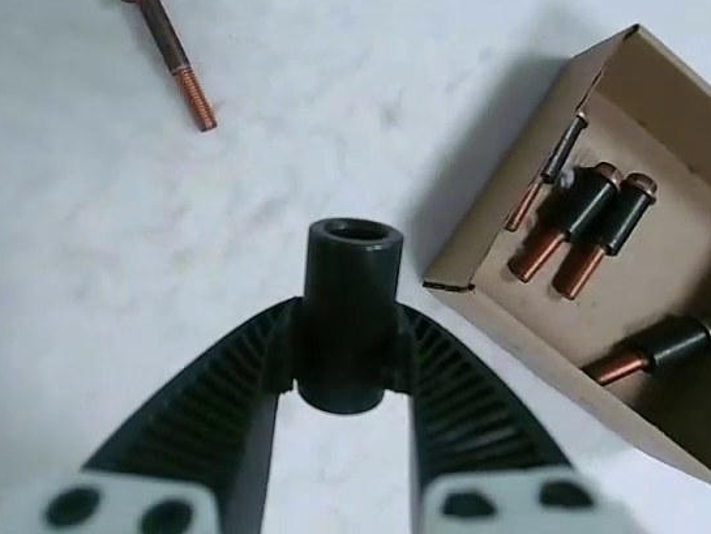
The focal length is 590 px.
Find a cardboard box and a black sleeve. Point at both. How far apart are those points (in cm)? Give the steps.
Cardboard box: pixel (664, 80), depth ≈ 28.2 cm
Black sleeve: pixel (351, 300), depth ≈ 11.5 cm
Difference in the image plane ≈ 17.0 cm
Depth difference = 28.2 − 11.5 = 16.7 cm
Total distance = √(difference in the image plane² + depth difference²) = √(17.0² + 16.7²) = 23.8 cm
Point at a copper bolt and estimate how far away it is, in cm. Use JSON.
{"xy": [167, 46], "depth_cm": 25.1}
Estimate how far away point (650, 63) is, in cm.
27.8
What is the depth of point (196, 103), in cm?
25.6
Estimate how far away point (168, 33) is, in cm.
25.1
